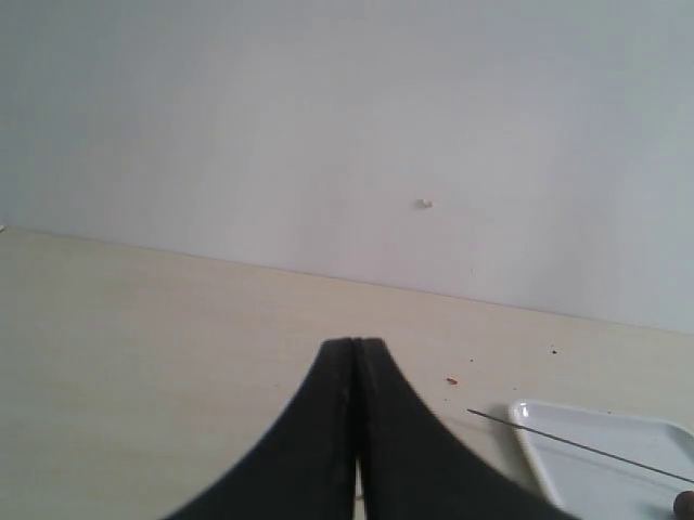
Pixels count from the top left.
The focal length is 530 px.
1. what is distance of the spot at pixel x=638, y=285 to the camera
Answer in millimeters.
739
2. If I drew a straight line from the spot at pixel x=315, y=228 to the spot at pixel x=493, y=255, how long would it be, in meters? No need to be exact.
0.24
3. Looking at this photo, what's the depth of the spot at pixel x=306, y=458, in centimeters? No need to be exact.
7
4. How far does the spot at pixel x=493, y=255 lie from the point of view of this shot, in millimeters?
713
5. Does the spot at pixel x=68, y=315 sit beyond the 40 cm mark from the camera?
yes
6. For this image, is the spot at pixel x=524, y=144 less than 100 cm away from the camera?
yes
